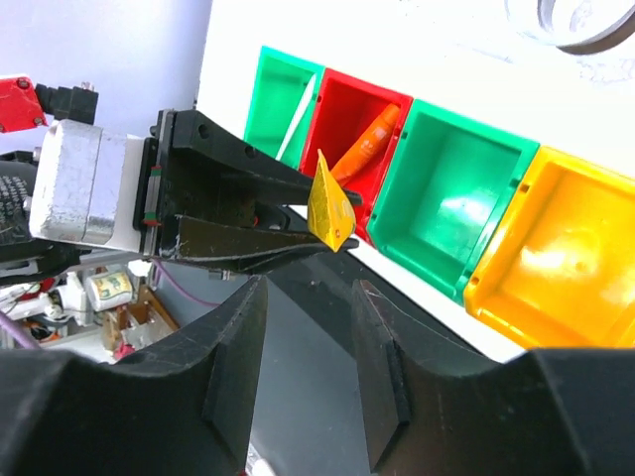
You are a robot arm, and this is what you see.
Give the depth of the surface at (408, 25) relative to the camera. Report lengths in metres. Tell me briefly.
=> Its depth is about 0.439 metres.
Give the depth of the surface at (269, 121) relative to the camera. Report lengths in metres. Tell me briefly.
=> Its depth is about 0.549 metres.
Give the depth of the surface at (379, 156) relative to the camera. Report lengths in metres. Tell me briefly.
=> Its depth is about 0.483 metres.
